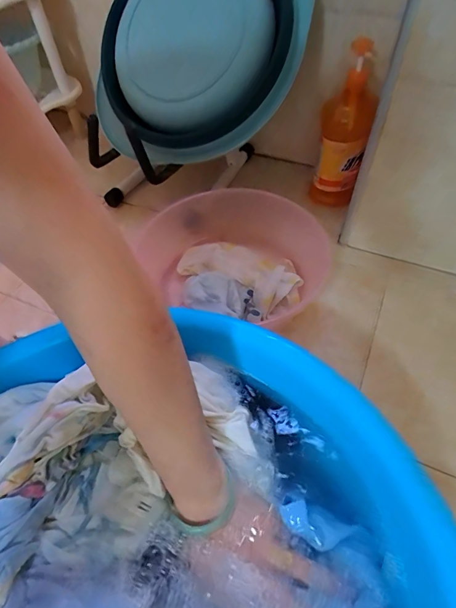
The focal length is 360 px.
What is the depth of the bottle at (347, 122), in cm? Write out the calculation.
Edges: (368, 37), (323, 205)
Real size ≈ 32.3 cm
Size in the image = √((368 - 323)² + (205 - 37)²) = 174 px
Distance = focal length · real size / size in the image = 360 · 32.3 / 174 = 66.8 cm
